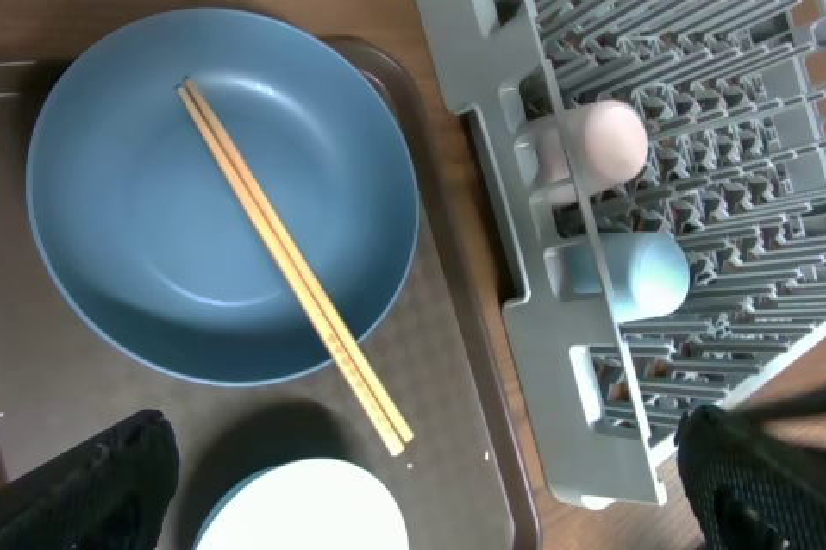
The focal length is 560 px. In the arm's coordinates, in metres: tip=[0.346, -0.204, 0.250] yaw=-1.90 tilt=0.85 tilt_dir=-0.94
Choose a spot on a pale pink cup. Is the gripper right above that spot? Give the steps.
Pale pink cup: pixel (600, 140)
Spot straight below the gripper: (182, 382)
Offset right in the image ≈ 0.232 m
Offset up in the image ≈ 0.154 m
Image right, in the arm's axes = (cos(yaw), sin(yaw)) = (cos(-1.90), sin(-1.90)) = (-0.323, -0.946)
Image up, in the arm's axes = (-sin(yaw), cos(yaw)) = (0.946, -0.323)
Move = offset right × image right + offset up × image up = 0.232 × (-0.323, -0.946) + 0.154 × (0.946, -0.323) = (0.071, -0.269) m
Goal = tip + move = (0.346, -0.204) + (0.071, -0.269) = (0.417, -0.473) m
Distance to move = √(0.071² + (-0.269)²) = 0.278 m
Lined up (within 0.02 m)? 0.278 ≥ 0.02, so no
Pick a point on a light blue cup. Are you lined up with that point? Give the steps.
Light blue cup: pixel (635, 269)
Spot straight below the gripper: (182, 382)
Offset right in the image ≈ 0.265 m
Offset up in the image ≈ 0.072 m
Image right, in the arm's axes = (cos(yaw), sin(yaw)) = (cos(-1.90), sin(-1.90)) = (-0.323, -0.946)
Image up, in the arm's axes = (-sin(yaw), cos(yaw)) = (0.946, -0.323)
Move = offset right × image right + offset up × image up = 0.265 × (-0.323, -0.946) + 0.072 × (0.946, -0.323) = (-0.017, -0.274) m
Goal = tip + move = (0.346, -0.204) + (-0.017, -0.274) = (0.329, -0.478) m
Distance to move = √((-0.017)² + (-0.274)²) = 0.275 m
Lined up (within 0.02 m)? 0.275 ≥ 0.02, so no
